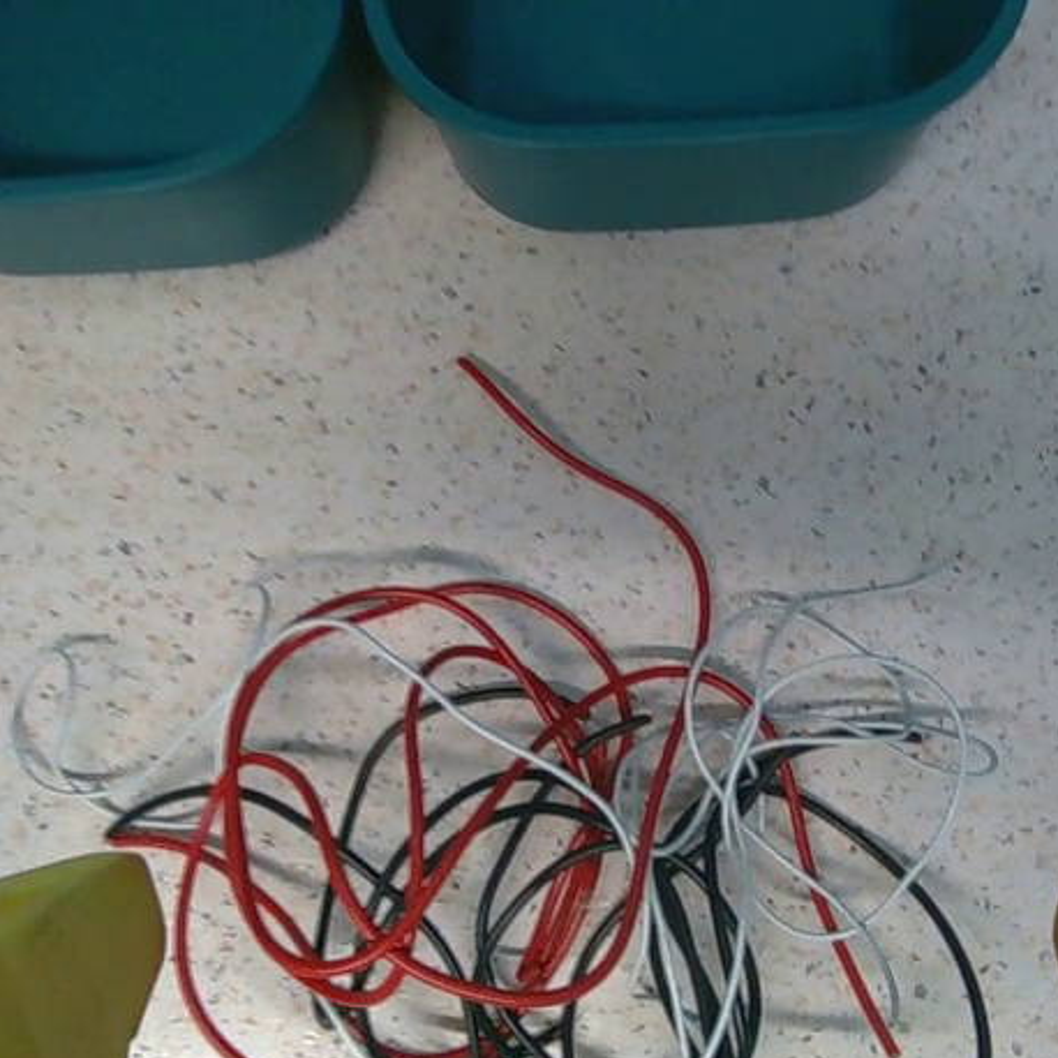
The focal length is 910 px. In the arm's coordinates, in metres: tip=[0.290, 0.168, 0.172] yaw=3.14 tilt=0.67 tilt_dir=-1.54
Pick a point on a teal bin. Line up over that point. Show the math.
Teal bin: pixel (823, 121)
Where the gripper would land: (622, 814)
Offset right in the image ≈ 0.051 m
Offset up in the image ≈ 0.159 m
Image right, in the arm's axes = (cos(yaw), sin(yaw)) = (cos(3.14), sin(3.14)) = (-1.000, 0.002)
Image up, in the arm's axes = (-sin(yaw), cos(yaw)) = (-0.002, -1.000)
Move = offset right × image right + offset up × image up = 0.051 × (-1.000, 0.002) + 0.159 × (-0.002, -1.000) = (-0.051, -0.159) m
Target = tip + move = (0.290, 0.168) + (-0.051, -0.159) = (0.239, 0.009) m
Length of the move = √((-0.051)² + (-0.159)²) = 0.167 m
Lined up before the move (within 0.02 m)? 0.167 ≥ 0.02, so no
